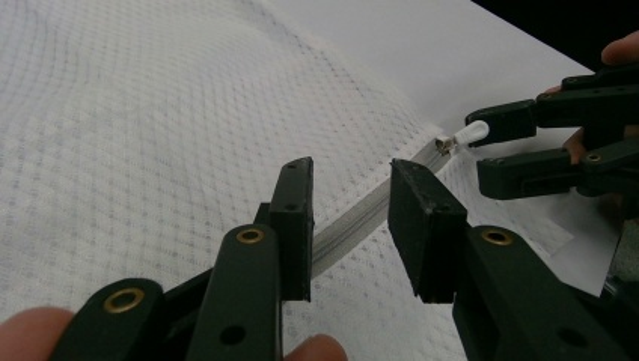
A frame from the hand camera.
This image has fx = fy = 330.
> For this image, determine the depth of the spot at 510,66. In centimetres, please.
31 centimetres
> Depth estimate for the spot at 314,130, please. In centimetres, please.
20 centimetres
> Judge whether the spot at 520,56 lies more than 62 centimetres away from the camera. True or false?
false
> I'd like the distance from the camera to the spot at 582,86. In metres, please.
0.21 metres
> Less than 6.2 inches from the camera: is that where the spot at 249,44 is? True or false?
false
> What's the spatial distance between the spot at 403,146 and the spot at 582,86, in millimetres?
120 millimetres
